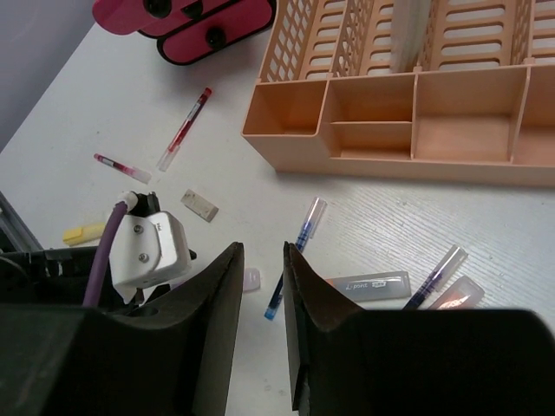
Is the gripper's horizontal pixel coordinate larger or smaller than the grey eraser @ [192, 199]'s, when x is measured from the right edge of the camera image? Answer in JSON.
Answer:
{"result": "smaller"}
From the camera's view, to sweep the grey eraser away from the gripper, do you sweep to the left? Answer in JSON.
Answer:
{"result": "yes"}
